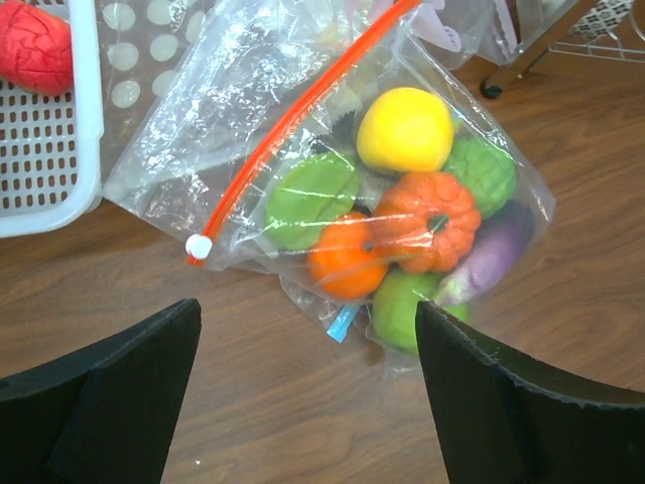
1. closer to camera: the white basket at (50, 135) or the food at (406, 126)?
the food
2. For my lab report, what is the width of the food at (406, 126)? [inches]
approx. 3 inches
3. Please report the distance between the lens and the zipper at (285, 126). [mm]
approx. 285 millimetres
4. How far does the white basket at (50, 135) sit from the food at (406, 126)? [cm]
approx. 32 centimetres
